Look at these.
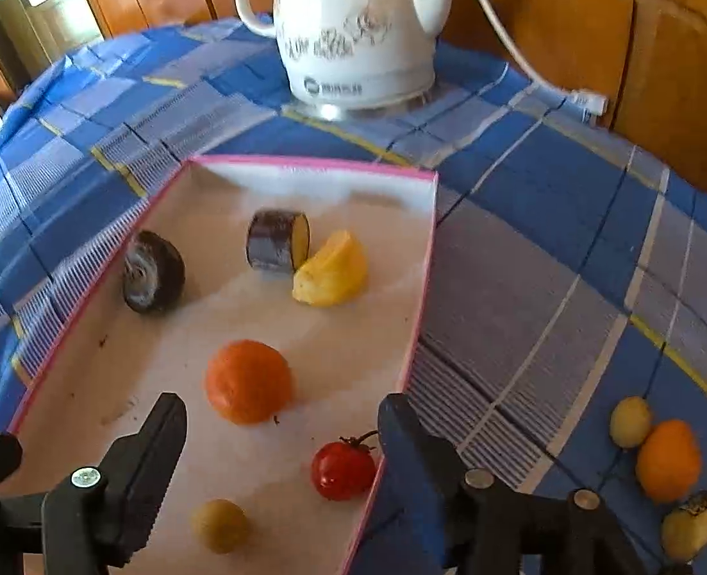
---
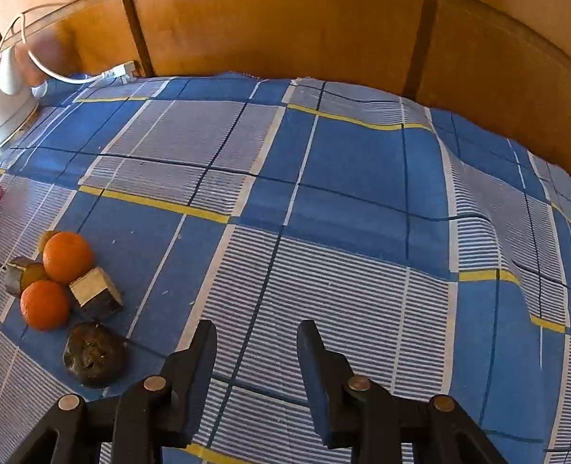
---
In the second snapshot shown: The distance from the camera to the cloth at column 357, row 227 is eight inches.
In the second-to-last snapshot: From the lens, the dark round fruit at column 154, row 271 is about eight inches away.
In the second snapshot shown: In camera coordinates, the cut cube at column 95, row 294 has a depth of six inches.
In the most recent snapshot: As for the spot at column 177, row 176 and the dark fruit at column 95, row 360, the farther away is the spot at column 177, row 176.
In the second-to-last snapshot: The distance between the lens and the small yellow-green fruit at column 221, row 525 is five inches.
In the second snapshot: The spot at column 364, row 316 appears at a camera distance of seven inches.
